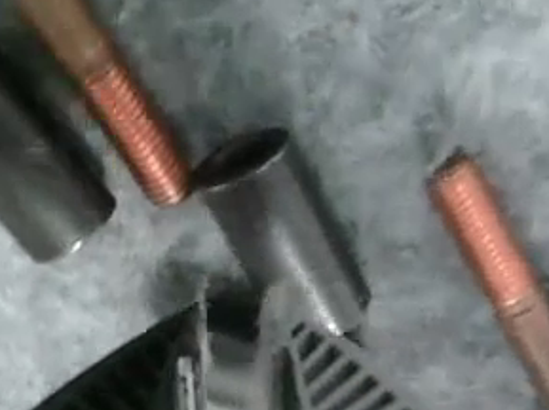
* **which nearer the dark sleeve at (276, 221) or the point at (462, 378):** the dark sleeve at (276, 221)
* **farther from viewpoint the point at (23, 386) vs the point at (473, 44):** the point at (23, 386)
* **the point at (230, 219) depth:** 14.4 centimetres
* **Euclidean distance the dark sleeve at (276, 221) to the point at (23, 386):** 6.9 centimetres
